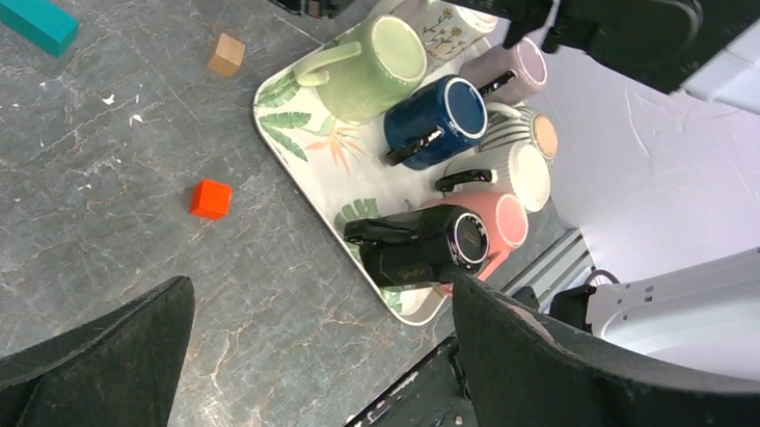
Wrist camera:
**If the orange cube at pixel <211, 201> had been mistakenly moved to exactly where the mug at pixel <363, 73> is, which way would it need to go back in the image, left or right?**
left

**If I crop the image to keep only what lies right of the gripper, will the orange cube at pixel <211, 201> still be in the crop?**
no

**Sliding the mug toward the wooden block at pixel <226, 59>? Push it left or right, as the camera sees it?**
left

